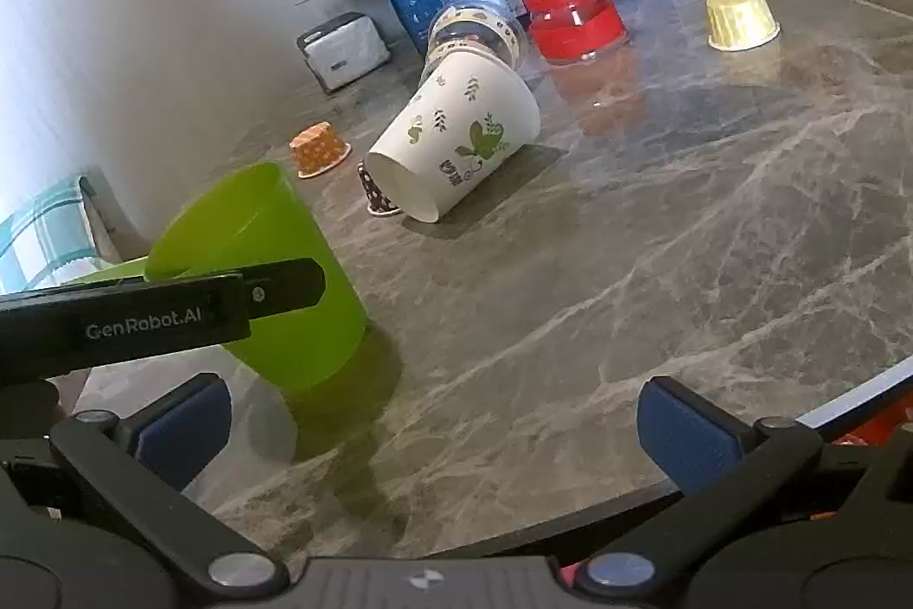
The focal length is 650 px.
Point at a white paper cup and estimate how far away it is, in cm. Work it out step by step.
Position in the image: (474, 110)
Edges: (381, 189), (517, 73)
Size in pixels = sqrt((517 - 381)^2 + (189 - 73)^2) = 179 px
True size: about 10.0 cm
Depth = focal length * true size / size in pixels = 650 * 10.0 / 179 = 36.3 cm
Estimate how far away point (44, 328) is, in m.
0.148
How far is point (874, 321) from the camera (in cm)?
17.2
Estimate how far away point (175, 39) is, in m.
0.856
